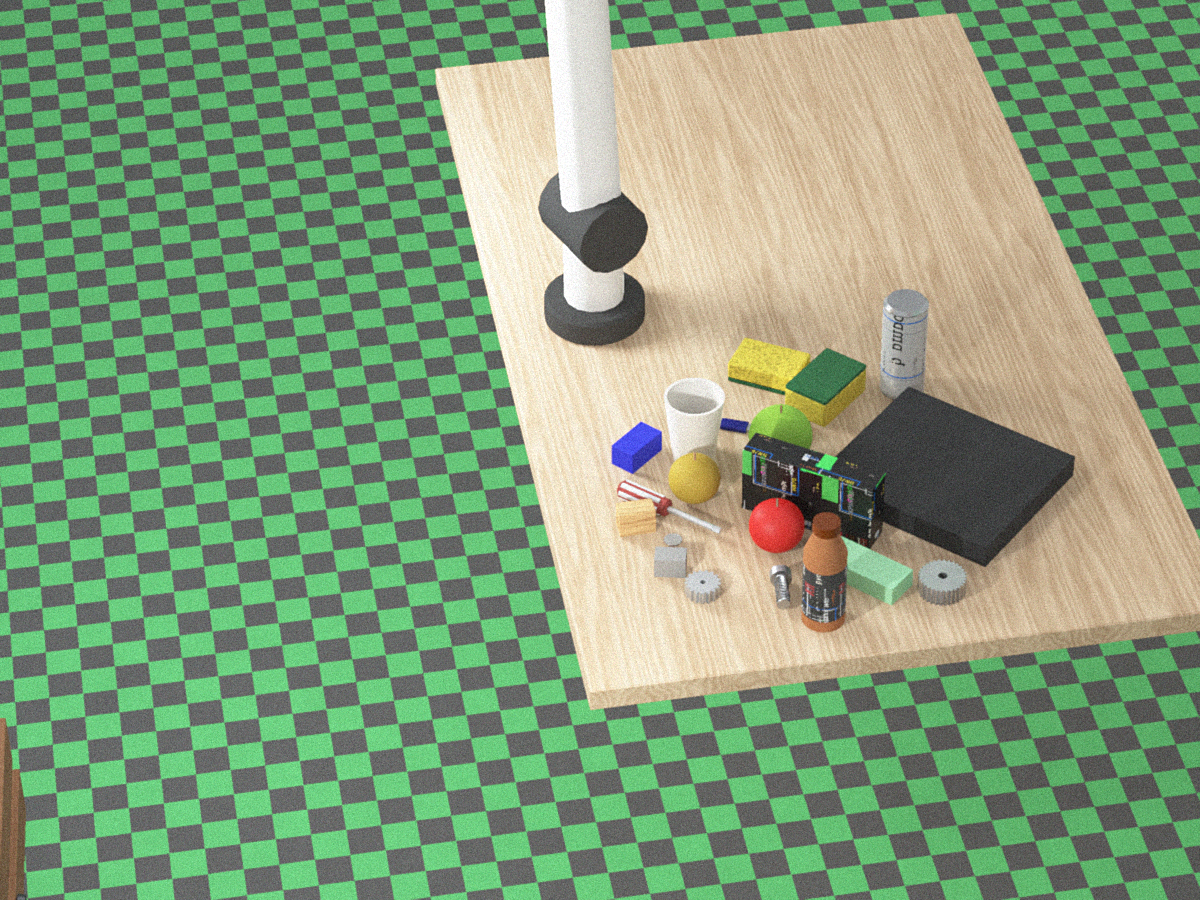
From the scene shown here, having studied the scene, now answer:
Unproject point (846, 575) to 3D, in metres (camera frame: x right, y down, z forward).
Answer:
(0.269, 0.137, 3.877)

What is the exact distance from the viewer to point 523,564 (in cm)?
535.3

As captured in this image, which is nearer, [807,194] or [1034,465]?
[1034,465]

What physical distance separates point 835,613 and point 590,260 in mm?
588

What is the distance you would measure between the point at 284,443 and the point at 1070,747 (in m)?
1.357

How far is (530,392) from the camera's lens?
13.916ft

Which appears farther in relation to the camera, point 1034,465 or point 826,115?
point 826,115

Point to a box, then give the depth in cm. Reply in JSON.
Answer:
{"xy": [814, 486], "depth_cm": 399.6}

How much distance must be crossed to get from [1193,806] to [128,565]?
1.628 m

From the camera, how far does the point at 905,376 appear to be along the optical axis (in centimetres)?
418.8

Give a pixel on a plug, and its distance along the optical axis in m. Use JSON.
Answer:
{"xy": [735, 425], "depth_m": 4.175}

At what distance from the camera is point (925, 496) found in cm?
403.7

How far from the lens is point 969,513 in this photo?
401.3cm

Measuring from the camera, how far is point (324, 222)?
6.037 m

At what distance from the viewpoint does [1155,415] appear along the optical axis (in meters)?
5.606

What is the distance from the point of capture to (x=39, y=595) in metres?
5.314

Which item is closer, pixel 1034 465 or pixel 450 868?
pixel 1034 465

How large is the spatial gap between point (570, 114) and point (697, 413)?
37.8cm

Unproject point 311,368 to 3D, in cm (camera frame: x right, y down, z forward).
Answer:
(-46.6, -13.2, 572.8)
